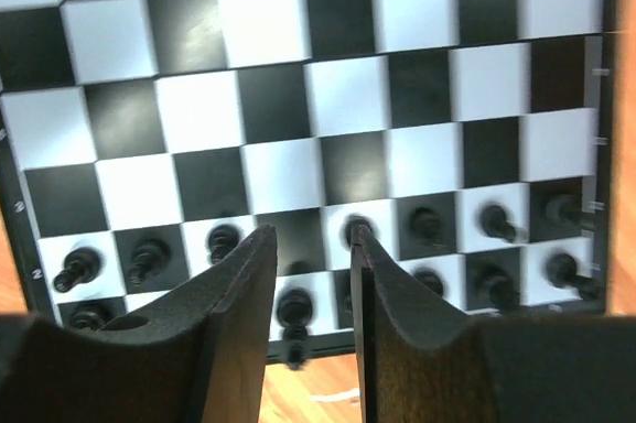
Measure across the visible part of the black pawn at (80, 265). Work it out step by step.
True size ≈ 2.1 cm
Endpoints: (54, 278), (99, 257)
Size in the image = √((99 - 54)² + (278 - 257)²) = 50 px
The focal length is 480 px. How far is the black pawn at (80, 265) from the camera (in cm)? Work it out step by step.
Depth = focal length × true size / size in the image = 480 × 2.1 / 50 = 20.2 cm
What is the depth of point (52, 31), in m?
0.188
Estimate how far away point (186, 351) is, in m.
0.068
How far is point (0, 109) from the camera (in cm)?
19.3
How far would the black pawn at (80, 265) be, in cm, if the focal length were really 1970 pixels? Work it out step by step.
Depth = focal length × true size / size in the image = 1970 × 2.1 / 50 = 82.7 cm
